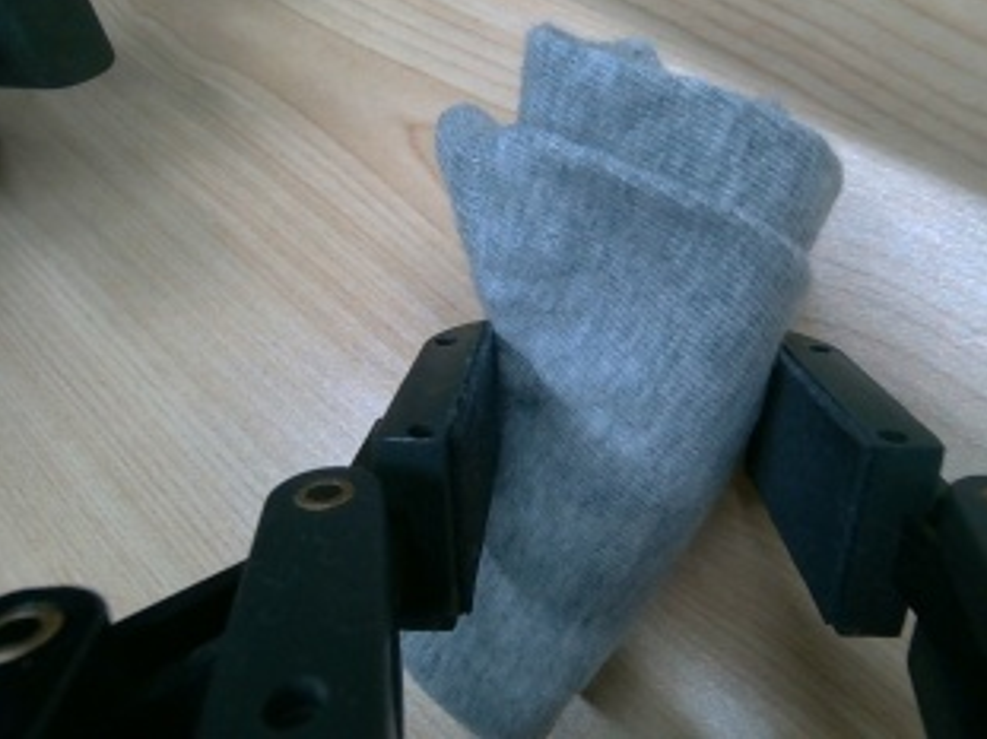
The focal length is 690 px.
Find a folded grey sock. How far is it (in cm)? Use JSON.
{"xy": [642, 340], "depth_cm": 8.3}
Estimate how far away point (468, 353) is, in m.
0.086
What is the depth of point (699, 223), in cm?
8.1
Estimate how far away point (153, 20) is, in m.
0.179
